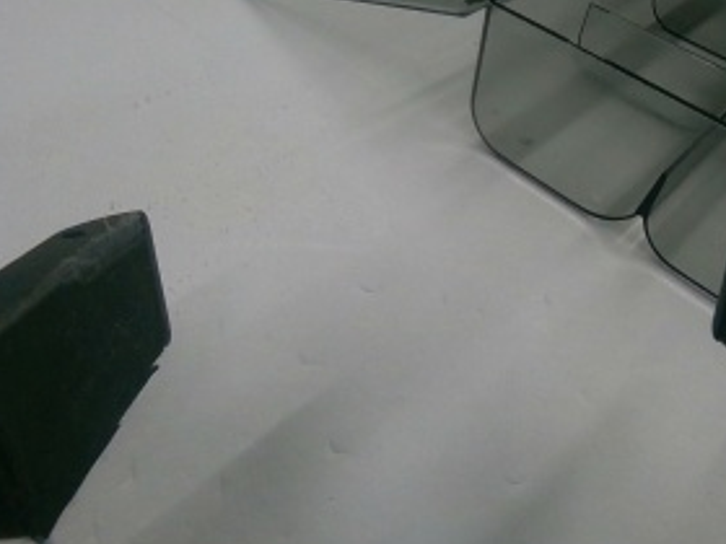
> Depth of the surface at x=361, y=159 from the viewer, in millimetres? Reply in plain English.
The range from the camera to the surface at x=361, y=159 is 169 millimetres.
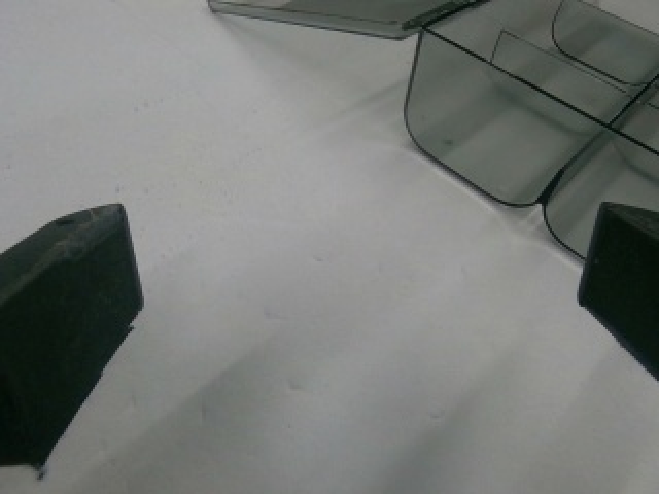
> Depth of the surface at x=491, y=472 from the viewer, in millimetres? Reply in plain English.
The range from the camera to the surface at x=491, y=472 is 106 millimetres.
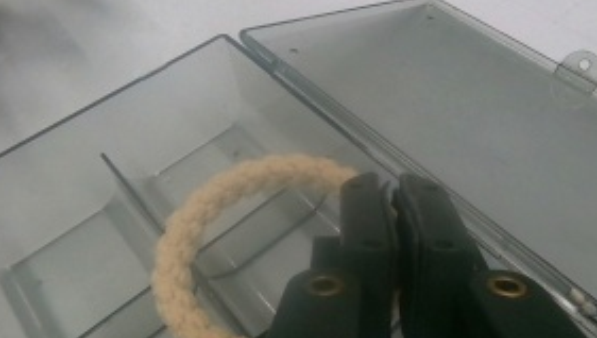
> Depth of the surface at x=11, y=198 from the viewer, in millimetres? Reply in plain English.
The range from the camera to the surface at x=11, y=198 is 203 millimetres.
